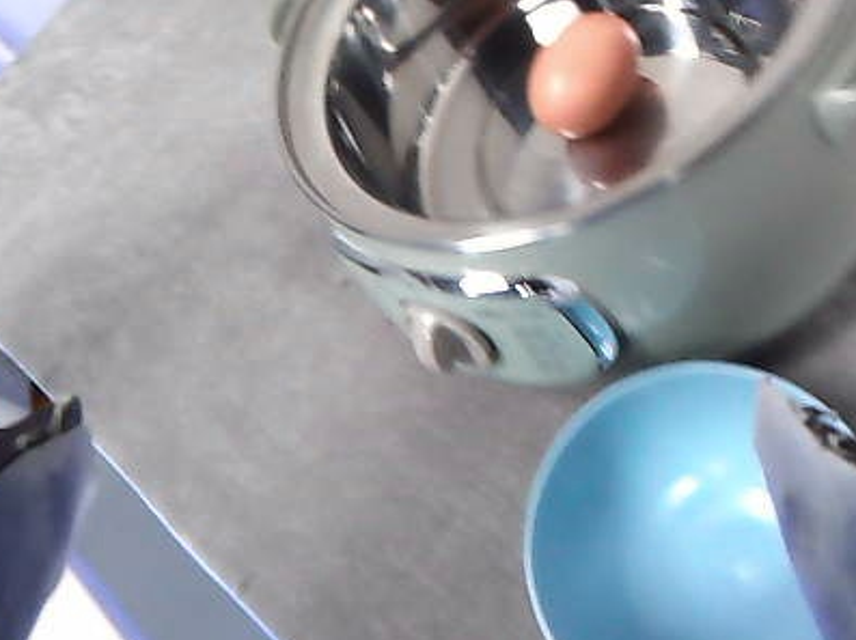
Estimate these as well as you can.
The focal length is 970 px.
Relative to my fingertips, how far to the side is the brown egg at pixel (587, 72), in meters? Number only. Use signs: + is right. 0.065
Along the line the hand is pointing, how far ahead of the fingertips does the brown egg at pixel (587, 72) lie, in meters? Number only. 0.287
